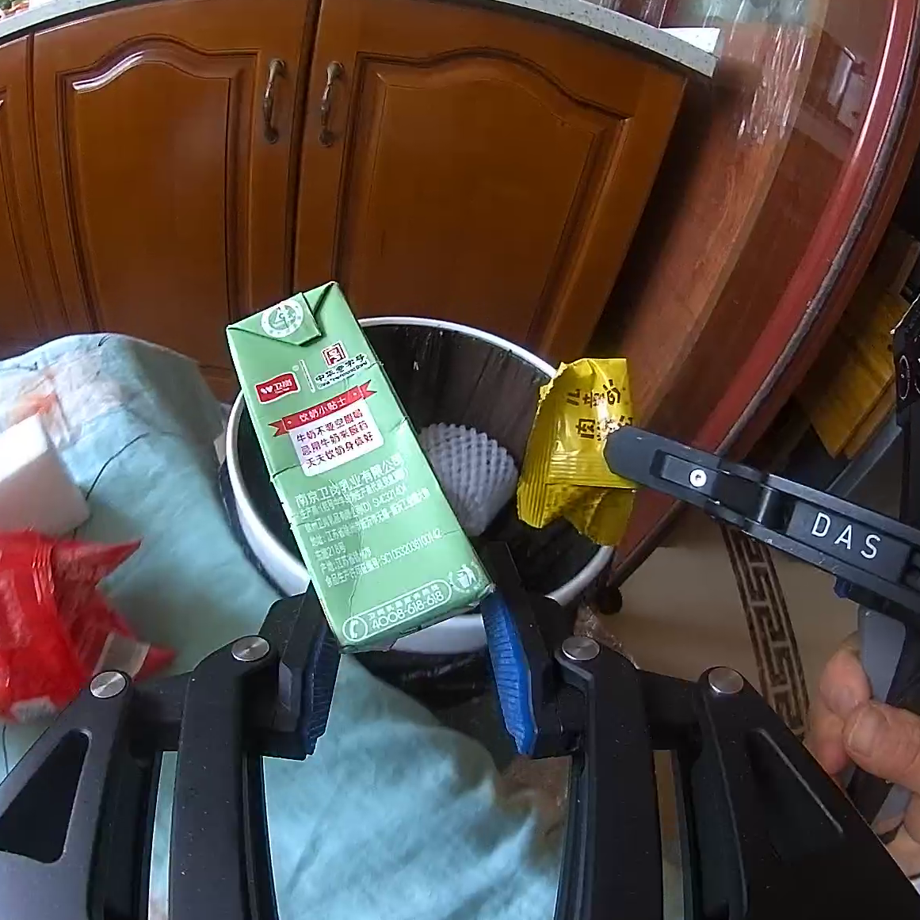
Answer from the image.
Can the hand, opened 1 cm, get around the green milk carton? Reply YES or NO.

NO

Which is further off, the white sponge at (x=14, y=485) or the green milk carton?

the white sponge

